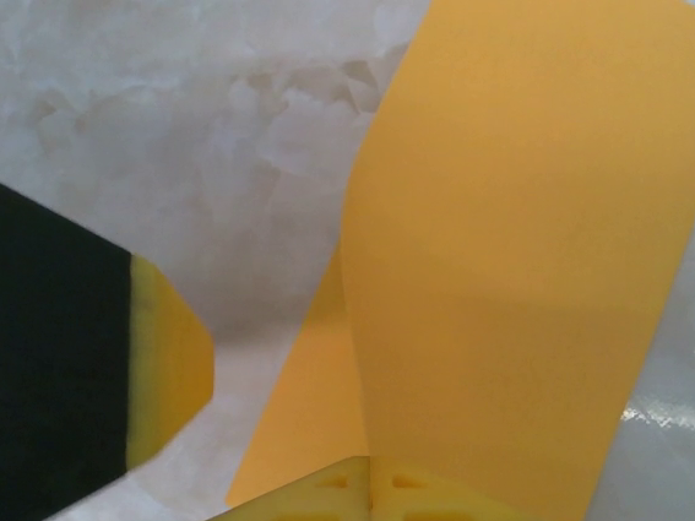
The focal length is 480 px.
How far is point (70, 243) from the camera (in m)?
0.066
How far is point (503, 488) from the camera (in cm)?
13.6
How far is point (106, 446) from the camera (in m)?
0.067
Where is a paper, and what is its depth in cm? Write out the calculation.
Pixel: (539, 153)
Opposite edges: (345, 210), (654, 328)
Apparent span = √((654 - 345)² + (328 - 210)²) = 331 px
Real span ≈ 10.0 cm
Depth = focal length × real span / apparent span = 480 × 10.0 / 331 = 14.5 cm
